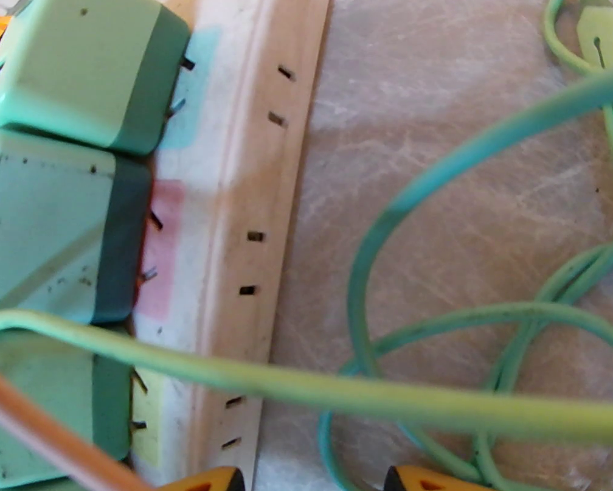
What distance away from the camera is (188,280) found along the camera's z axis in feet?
0.31

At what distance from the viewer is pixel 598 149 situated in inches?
2.96

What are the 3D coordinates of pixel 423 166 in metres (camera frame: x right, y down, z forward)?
(0.029, -0.020, 0.097)

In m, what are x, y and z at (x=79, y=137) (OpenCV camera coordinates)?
(-0.054, -0.027, 0.084)

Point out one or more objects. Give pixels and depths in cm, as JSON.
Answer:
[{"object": "adapters", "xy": [45, 238], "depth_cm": 7.8}]

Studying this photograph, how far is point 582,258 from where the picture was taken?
7.5cm

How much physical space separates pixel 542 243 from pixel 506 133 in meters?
0.03

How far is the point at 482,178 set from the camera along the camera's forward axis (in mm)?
89

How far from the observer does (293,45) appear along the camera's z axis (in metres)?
0.10

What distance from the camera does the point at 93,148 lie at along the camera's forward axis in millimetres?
91

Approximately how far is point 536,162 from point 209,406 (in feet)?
0.33

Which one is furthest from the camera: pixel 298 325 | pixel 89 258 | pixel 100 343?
pixel 298 325

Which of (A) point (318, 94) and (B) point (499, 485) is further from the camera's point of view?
(A) point (318, 94)

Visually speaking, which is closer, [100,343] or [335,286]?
[100,343]

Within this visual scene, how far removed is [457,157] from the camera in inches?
3.56

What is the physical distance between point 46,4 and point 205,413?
10.7 cm

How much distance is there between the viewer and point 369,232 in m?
0.10

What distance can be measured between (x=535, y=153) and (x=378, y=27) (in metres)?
0.06
